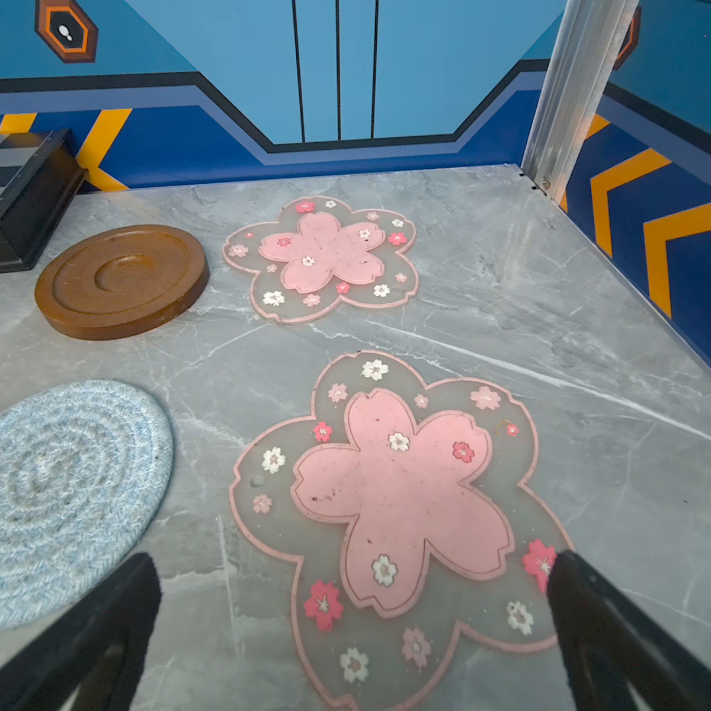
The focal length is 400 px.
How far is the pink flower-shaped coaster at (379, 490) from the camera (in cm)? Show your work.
True size ~ 12.2 cm
Edge pixels: (295, 566), (535, 463)
Apparent size = sqrt((535 - 295)**2 + (566 - 463)**2) = 261 px
Distance = focal length * true size / apparent size = 400 * 12.2 / 261 = 18.7 cm
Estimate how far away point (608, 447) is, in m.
0.20
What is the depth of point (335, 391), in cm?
22.5
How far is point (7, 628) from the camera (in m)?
0.15
